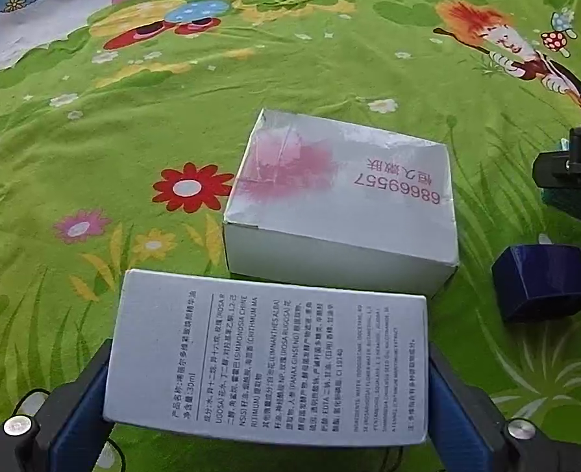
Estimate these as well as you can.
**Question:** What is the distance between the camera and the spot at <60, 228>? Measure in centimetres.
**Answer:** It's 17.2cm away.

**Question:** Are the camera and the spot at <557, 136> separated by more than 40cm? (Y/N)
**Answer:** N

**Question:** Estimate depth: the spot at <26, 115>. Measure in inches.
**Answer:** Roughly 8.5in.

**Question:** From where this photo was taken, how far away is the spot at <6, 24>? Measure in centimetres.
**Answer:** Somewhere near 28.2cm.

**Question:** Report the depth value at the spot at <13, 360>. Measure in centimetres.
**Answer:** 13.4cm, roughly.

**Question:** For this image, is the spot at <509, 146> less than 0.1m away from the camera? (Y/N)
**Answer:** N

